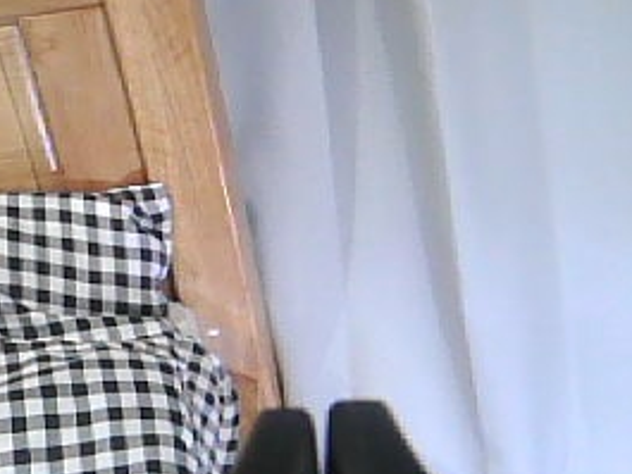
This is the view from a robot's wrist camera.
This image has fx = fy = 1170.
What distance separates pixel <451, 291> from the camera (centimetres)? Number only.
101.8
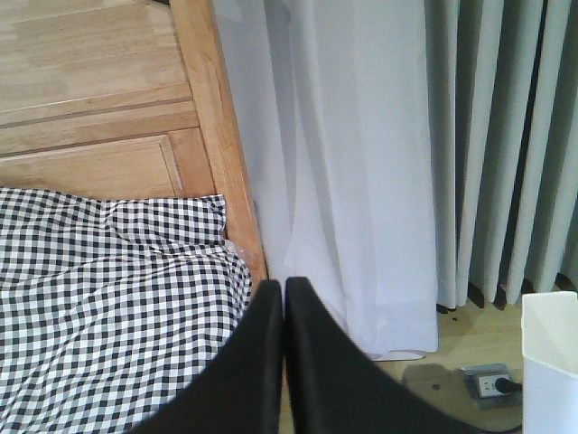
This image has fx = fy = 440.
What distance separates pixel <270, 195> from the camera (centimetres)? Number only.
104.9
